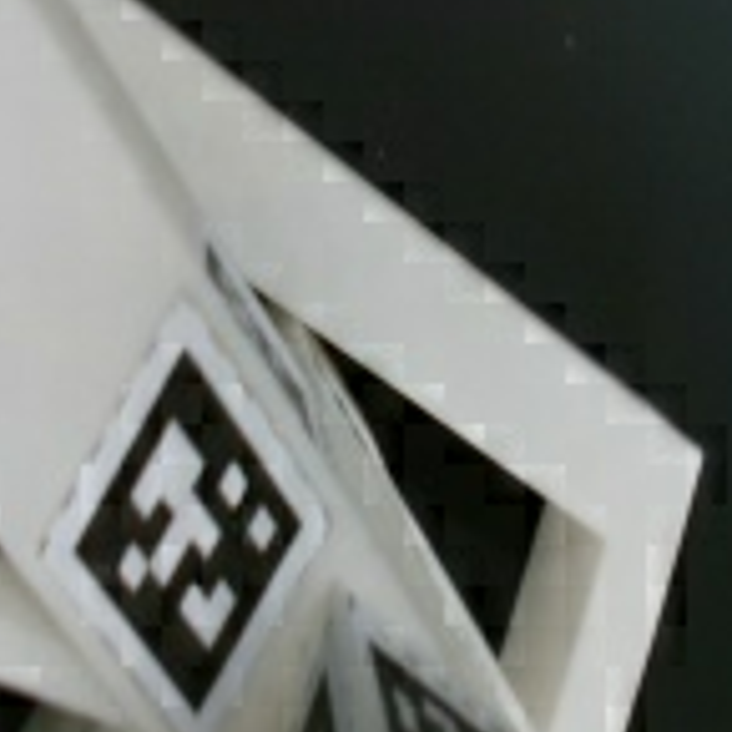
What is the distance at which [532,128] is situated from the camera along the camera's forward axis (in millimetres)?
205

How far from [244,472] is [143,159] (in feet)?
0.079

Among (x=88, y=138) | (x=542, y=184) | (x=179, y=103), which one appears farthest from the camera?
(x=542, y=184)

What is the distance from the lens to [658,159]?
21.3cm

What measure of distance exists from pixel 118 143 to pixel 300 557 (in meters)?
0.035

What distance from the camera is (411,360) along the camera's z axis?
0.583 ft

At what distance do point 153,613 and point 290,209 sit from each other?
0.079m

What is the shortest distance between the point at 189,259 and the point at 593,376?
4.81 inches

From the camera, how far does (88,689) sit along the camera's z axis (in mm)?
103

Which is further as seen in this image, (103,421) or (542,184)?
(542,184)

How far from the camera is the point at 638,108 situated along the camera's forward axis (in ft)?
0.688

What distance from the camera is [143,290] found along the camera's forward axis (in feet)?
0.301

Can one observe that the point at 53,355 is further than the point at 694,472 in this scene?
No

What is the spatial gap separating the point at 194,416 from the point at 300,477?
14 mm

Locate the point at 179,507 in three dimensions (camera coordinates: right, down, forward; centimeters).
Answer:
(-2.3, 1.0, 9.6)

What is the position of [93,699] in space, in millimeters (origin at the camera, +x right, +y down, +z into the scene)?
(-36, 24, 104)

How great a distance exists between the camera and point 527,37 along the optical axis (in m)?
0.201

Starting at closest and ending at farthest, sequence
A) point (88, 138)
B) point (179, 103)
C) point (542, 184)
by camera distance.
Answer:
point (88, 138) < point (179, 103) < point (542, 184)

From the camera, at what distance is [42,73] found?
87 mm

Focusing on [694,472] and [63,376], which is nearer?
[63,376]

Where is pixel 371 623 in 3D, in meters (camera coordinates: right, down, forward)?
(0.001, 0.018, 0.100)

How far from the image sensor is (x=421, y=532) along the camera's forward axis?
21.4 centimetres

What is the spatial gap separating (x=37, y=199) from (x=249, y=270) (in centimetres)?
8.1
